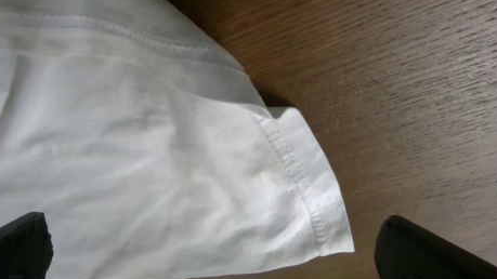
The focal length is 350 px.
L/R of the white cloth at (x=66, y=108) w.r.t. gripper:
left
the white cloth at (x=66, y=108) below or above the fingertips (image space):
above
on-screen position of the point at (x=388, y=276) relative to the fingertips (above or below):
below
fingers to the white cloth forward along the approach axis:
9.1 centimetres
